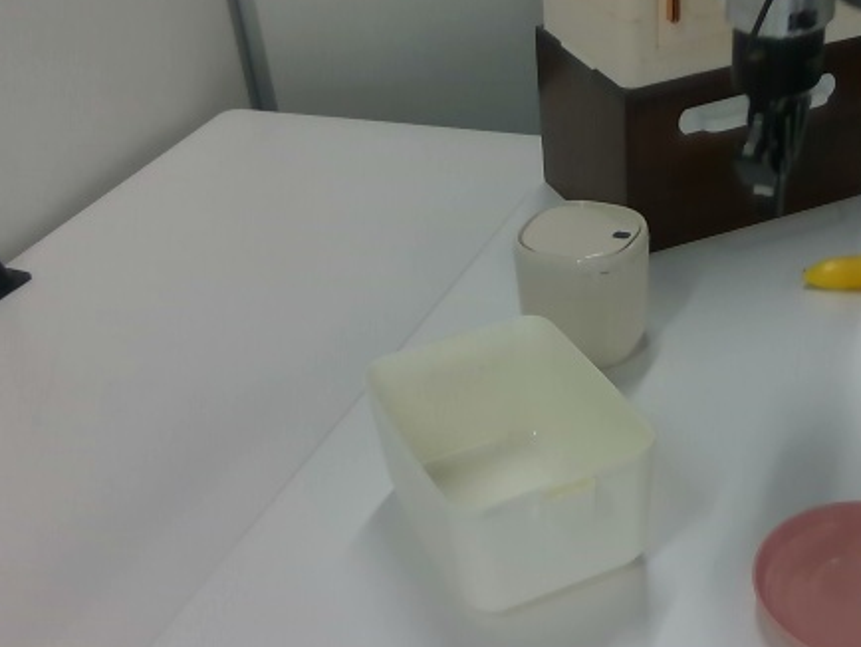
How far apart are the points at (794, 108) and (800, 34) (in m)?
0.093
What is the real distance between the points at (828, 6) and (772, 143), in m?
0.122
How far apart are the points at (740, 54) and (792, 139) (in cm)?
10.1
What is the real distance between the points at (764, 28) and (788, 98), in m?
0.065
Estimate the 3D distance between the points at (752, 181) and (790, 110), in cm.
6.7
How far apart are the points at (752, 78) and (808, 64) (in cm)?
4.5
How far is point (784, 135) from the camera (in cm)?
102.9
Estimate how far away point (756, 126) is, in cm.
101.4
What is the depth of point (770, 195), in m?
1.073
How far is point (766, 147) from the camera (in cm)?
103.5
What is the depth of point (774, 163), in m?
1.051
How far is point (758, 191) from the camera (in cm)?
107.7
